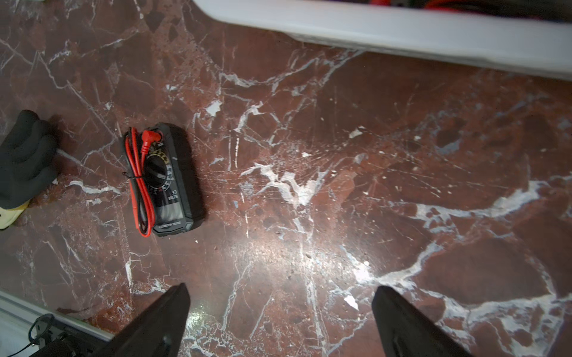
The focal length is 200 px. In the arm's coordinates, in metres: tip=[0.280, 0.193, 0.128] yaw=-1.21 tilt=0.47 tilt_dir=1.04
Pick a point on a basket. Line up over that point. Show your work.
Basket: pixel (371, 30)
Where the gripper would land: (316, 219)
Offset right in the picture ~ 0.036 m
Offset up in the picture ~ 0.110 m
Picture right, in the arm's axes = (cos(yaw), sin(yaw)) = (cos(-1.21), sin(-1.21)) = (0.353, -0.936)
Picture up, in the arm's axes = (-sin(yaw), cos(yaw)) = (0.936, 0.353)
Move = offset right * picture right + offset up * picture up = 0.036 * (0.353, -0.936) + 0.110 * (0.936, 0.353) = (0.116, 0.005) m
Goal = tip + move = (0.280, 0.193) + (0.116, 0.005) = (0.396, 0.198) m
Length of the move = sqrt(0.116**2 + 0.005**2) = 0.116 m
Lined up before moving (within 0.02 m)? 0.116 >= 0.02, so no
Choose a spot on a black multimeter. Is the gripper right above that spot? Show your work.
Black multimeter: pixel (167, 182)
Where the gripper would land: (316, 219)
Offset right in the picture ~ -0.164 m
Offset up in the picture ~ 0.033 m
Picture right, in the arm's axes = (cos(yaw), sin(yaw)) = (cos(-1.21), sin(-1.21)) = (0.353, -0.936)
Picture up, in the arm's axes = (-sin(yaw), cos(yaw)) = (0.936, 0.353)
Move = offset right * picture right + offset up * picture up = -0.164 * (0.353, -0.936) + 0.033 * (0.936, 0.353) = (-0.027, 0.165) m
Goal = tip + move = (0.280, 0.193) + (-0.027, 0.165) = (0.253, 0.358) m
Length of the move = sqrt((-0.027)**2 + 0.165**2) = 0.167 m
Lined up (within 0.02 m)? 0.167 >= 0.02, so no
